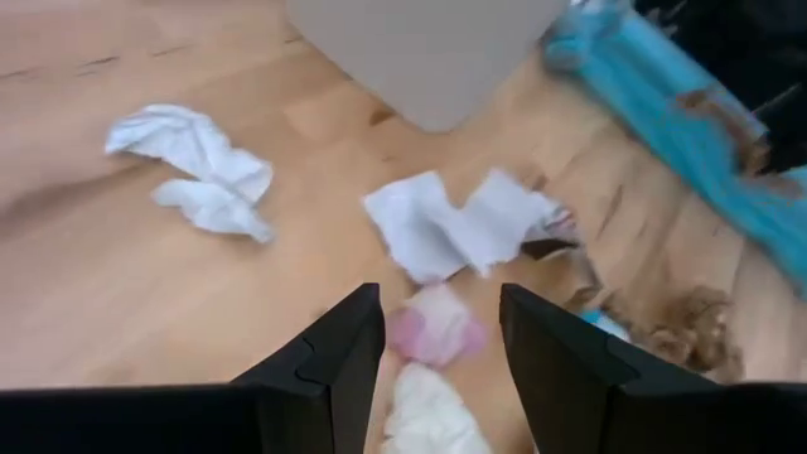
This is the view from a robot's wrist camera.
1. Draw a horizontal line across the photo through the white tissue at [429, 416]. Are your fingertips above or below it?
The fingertips appear above the white tissue at [429, 416] in the photo.
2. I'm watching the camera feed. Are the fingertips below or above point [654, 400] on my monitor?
In the image, the fingertips are above point [654, 400].
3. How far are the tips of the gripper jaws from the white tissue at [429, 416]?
Around 0.146 metres, I'd say.
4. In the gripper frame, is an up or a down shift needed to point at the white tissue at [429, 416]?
It's down in the gripper's frame.
